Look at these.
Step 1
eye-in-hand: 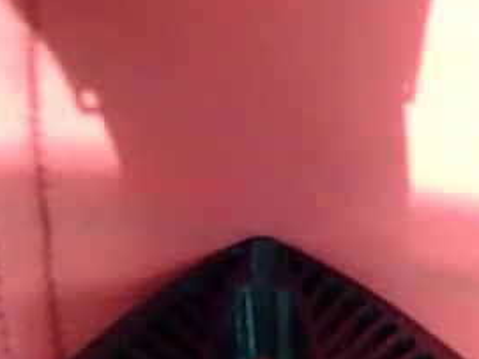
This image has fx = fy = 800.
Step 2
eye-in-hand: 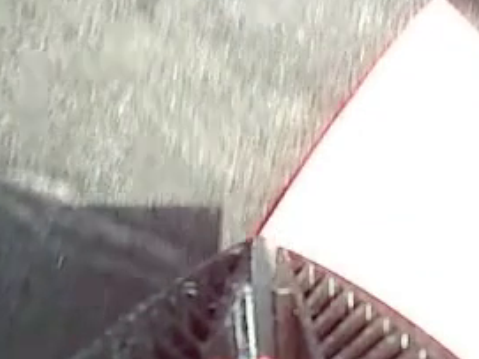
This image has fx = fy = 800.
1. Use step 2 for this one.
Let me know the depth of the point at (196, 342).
That's 4.2 in.
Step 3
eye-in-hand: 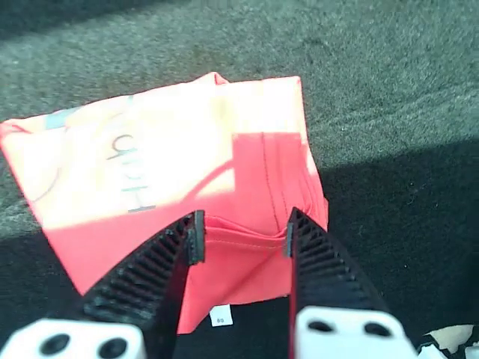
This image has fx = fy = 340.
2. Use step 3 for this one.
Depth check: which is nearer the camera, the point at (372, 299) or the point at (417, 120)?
The point at (372, 299) is closer to the camera.
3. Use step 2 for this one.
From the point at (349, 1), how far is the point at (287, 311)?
I get 4.1 in.
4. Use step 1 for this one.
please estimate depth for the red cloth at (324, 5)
4.2 in from the camera.
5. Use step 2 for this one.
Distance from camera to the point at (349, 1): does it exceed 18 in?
No
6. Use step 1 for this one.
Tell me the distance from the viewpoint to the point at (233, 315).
That's 4.5 in.
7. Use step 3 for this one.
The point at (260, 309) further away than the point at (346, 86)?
Yes
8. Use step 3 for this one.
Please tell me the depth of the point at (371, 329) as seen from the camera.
Roughly 3.1 in from the viewpoint.
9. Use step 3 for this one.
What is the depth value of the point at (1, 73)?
Around 8.6 in.
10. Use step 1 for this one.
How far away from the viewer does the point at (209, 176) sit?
About 4.7 in from the camera.
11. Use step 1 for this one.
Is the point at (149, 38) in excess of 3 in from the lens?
Yes
